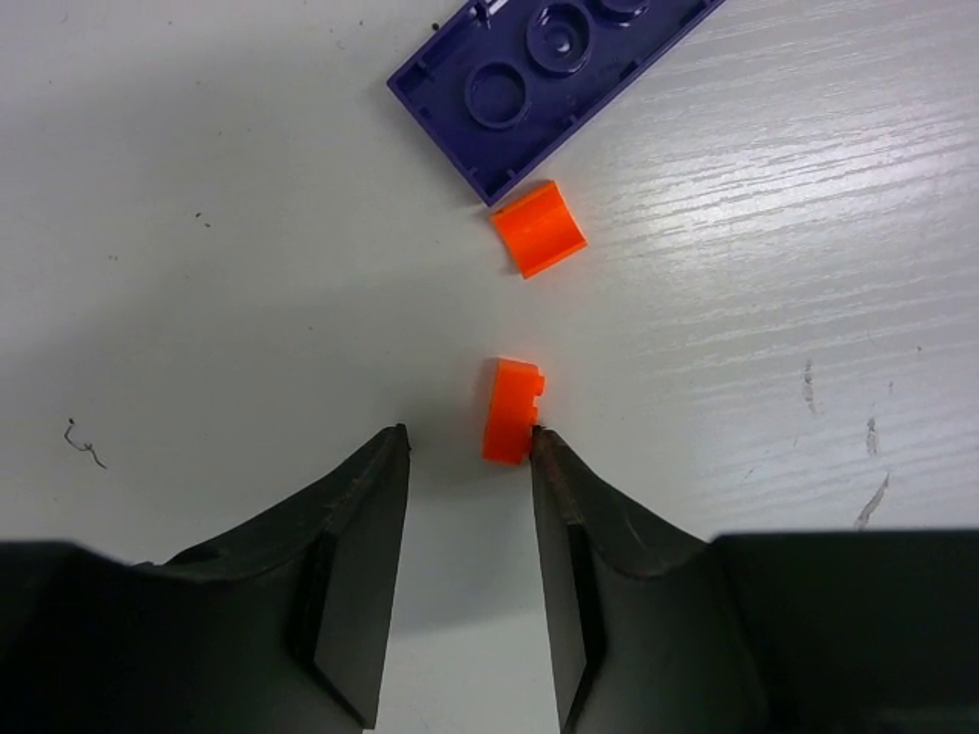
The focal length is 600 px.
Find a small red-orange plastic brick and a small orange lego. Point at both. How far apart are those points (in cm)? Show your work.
Small red-orange plastic brick: at (517, 386), depth ~ 14.4 cm
Small orange lego: at (539, 230), depth ~ 13.2 cm
Offset in the image plane ~ 3.5 cm
Depth offset = 14.4 - 13.2 = 1.2 cm
Total distance = sqrt(offset in the image plane**2 + depth offset**2) = sqrt(3.5**2 + 1.2**2) = 3.7 cm
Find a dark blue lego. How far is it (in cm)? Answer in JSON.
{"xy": [514, 72], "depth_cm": 11.9}
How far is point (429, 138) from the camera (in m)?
0.131
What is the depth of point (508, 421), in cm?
14.6
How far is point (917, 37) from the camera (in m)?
0.123
